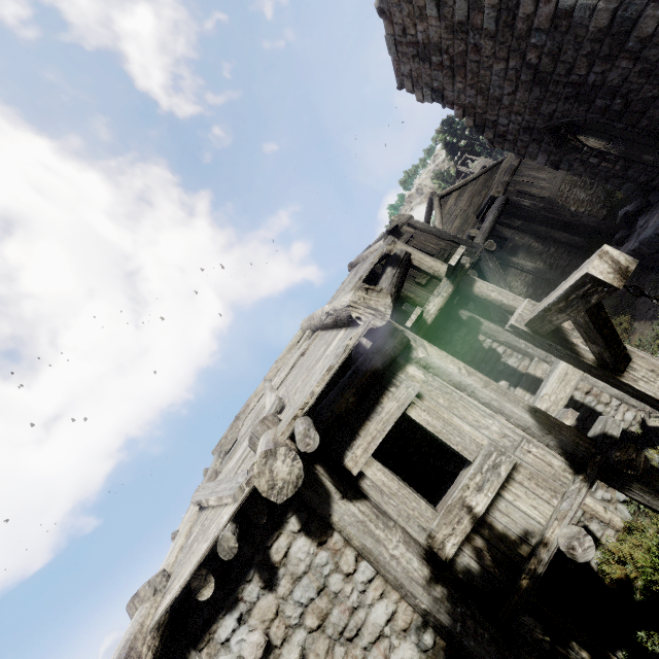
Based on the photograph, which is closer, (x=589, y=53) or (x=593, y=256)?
(x=593, y=256)

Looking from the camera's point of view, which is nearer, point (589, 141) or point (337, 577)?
point (337, 577)

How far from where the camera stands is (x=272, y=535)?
410 centimetres

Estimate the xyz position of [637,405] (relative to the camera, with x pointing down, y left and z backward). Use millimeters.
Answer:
(1733, -7060, -7543)

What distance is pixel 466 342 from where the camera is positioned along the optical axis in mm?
8945

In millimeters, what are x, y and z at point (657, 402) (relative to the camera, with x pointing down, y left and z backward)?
(596, -2690, -2703)

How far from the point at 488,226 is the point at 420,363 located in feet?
46.7

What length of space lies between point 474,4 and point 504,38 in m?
1.16

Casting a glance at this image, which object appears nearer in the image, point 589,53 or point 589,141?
point 589,53

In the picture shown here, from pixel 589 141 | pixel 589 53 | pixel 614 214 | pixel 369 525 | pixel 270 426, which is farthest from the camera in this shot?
pixel 614 214

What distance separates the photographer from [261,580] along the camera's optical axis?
3977 mm

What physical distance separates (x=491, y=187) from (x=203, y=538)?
2096cm

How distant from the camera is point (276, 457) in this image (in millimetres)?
3572

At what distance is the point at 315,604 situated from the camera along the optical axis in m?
3.75

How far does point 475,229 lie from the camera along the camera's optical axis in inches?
634

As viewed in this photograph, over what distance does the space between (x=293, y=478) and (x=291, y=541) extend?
108 cm

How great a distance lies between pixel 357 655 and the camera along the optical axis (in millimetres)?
3486

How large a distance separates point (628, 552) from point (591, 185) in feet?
58.4

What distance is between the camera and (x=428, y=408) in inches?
166

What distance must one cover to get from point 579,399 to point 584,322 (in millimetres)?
7079

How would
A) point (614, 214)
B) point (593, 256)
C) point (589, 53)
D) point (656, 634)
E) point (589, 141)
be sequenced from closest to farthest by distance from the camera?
point (593, 256) → point (656, 634) → point (589, 53) → point (589, 141) → point (614, 214)

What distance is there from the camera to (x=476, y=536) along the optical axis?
367cm

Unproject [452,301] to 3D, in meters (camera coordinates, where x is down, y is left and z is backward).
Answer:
(-0.70, -3.04, -8.14)
